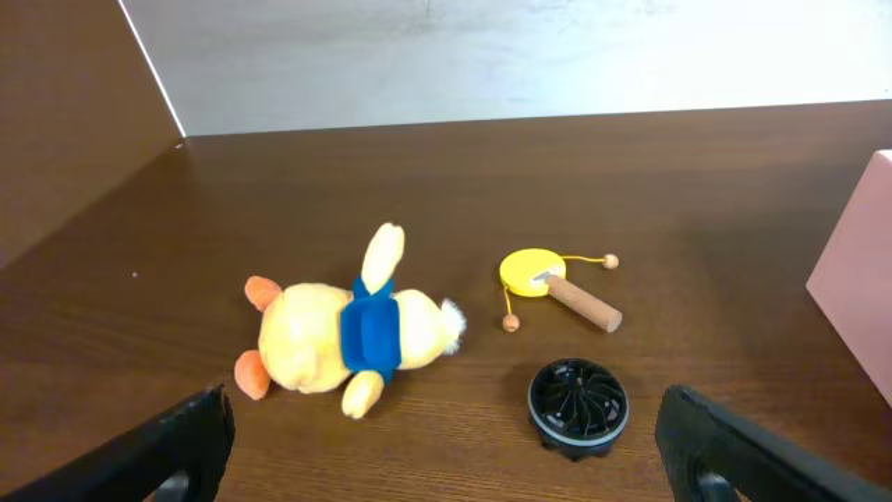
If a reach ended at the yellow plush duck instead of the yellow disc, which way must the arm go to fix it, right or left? right
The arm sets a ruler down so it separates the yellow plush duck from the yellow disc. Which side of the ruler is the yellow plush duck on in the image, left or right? left
